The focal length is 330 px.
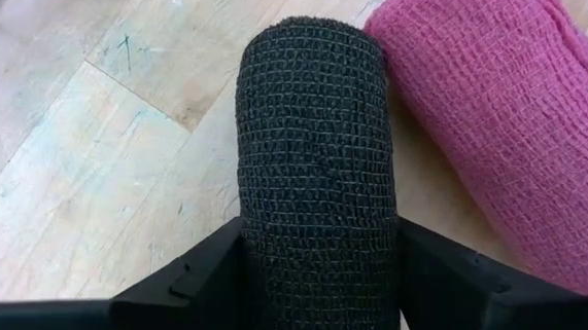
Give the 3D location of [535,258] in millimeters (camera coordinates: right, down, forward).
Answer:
(69, 27, 96)

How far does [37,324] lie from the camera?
0.03m

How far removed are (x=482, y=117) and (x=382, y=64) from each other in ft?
0.10

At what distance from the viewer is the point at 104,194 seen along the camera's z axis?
116 millimetres

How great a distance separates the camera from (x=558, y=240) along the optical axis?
0.295 ft

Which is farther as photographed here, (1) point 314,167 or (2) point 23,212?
(2) point 23,212

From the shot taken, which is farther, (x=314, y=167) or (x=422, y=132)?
(x=422, y=132)

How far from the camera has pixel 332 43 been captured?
0.09 metres

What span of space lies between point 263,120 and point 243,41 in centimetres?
5.0

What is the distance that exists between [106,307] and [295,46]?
0.07 meters

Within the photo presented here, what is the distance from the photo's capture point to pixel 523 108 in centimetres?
8.5

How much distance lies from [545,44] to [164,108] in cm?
11.6

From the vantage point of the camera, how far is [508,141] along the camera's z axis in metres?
0.09

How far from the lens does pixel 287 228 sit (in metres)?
0.08

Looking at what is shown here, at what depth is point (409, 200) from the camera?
0.12m

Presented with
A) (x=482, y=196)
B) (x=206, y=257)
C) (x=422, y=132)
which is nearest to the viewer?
(x=206, y=257)

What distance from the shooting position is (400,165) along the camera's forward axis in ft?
0.39

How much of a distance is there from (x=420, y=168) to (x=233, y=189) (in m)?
0.07

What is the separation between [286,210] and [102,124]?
0.264ft

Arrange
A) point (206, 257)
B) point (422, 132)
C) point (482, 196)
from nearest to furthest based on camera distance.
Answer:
point (206, 257) → point (482, 196) → point (422, 132)

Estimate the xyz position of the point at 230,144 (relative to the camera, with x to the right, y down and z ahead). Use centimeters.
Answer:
(-2.3, -0.7, 11.9)

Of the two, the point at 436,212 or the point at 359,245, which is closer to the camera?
the point at 359,245

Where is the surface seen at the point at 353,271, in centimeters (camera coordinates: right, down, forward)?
(1.4, 2.6, 8.1)
